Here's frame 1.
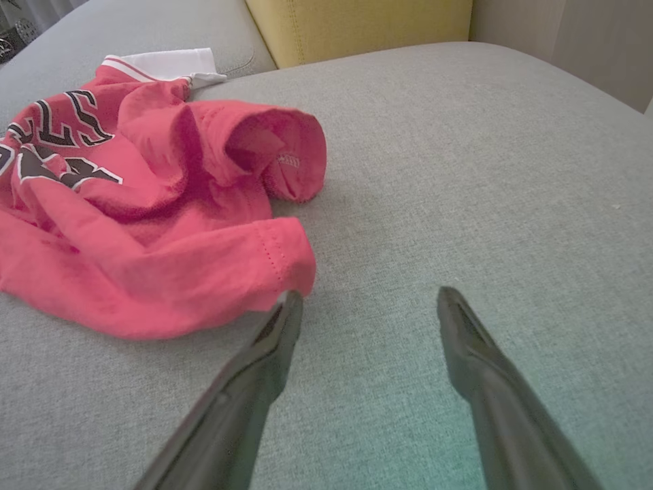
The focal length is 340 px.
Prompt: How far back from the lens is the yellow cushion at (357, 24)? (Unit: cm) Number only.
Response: 49.6

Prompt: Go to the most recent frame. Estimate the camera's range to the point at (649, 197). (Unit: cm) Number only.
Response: 18.5

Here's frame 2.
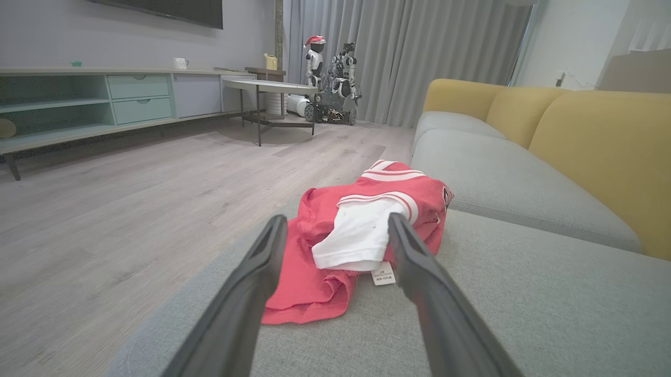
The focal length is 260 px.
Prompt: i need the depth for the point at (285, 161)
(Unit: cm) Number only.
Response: 178.0

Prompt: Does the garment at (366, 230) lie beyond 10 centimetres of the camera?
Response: yes

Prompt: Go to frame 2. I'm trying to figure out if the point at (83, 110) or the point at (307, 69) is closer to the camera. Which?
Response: point at (83, 110)

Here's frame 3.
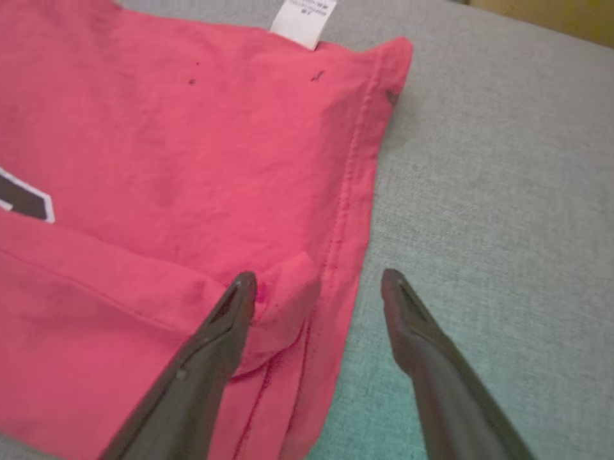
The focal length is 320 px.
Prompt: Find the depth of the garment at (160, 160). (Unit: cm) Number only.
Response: 15.8

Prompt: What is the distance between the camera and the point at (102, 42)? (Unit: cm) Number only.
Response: 19.1

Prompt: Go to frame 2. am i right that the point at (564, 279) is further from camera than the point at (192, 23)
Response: no

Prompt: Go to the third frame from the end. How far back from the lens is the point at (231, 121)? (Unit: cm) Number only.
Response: 17.1

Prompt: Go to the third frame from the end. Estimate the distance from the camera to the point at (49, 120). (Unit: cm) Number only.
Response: 29.6

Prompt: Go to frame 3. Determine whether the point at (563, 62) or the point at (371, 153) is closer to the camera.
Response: point at (371, 153)

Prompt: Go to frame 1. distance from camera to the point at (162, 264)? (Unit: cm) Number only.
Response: 14.1

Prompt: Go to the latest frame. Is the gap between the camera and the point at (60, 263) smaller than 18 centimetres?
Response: yes

